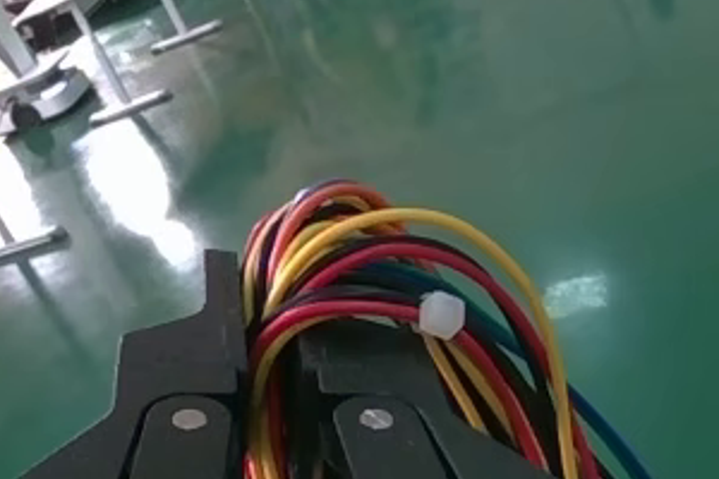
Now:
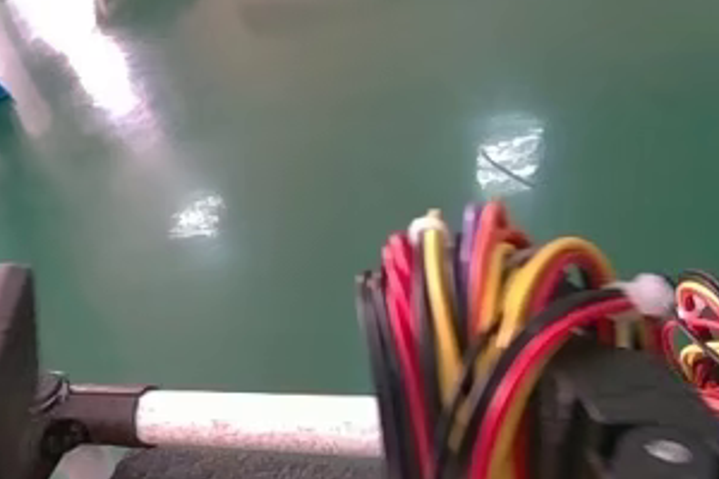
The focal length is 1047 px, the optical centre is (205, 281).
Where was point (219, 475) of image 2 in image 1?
out of view
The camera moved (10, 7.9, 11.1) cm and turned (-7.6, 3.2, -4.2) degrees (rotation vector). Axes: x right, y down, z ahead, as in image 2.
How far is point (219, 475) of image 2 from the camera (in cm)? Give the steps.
Match in image 1: out of view, so can't triangulate
Depth ≈ 56.6 cm
